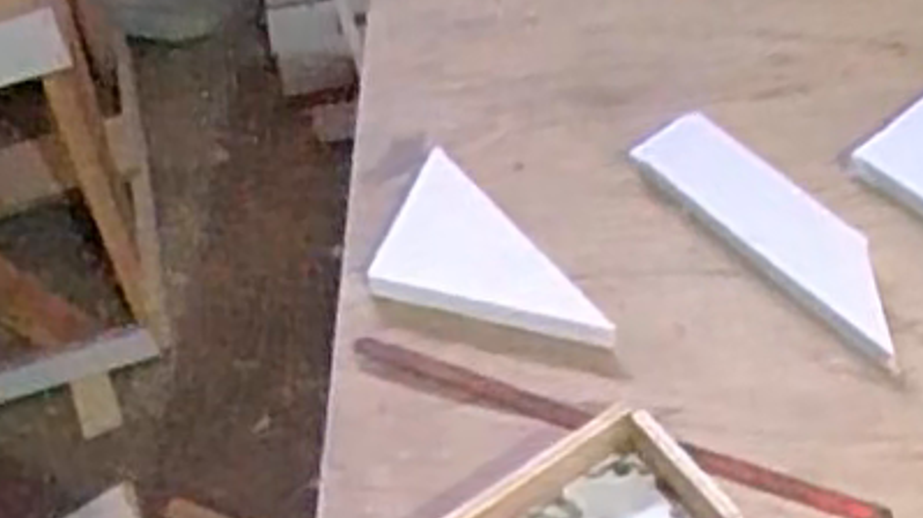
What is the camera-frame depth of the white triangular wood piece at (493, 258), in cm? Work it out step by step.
Edge pixels: (425, 158), (612, 348)
Physical span across the view: about 16.0 cm
Apparent span = sqrt((612 - 425)^2 + (348 - 158)^2) = 267 px
Focal length: about 1350 px
Depth = focal length * physical span / apparent span = 1350 * 16.0 / 267 = 80.9 cm
